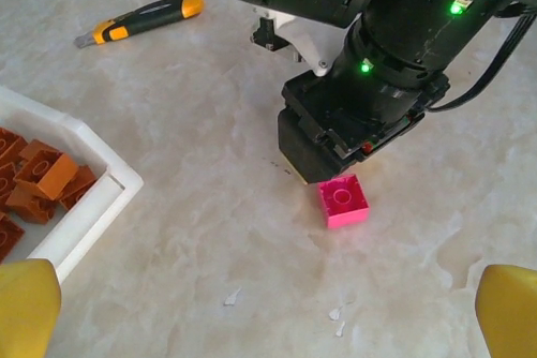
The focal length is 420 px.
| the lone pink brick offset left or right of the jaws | 5.9 cm right |
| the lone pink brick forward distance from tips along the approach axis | 19.7 cm |
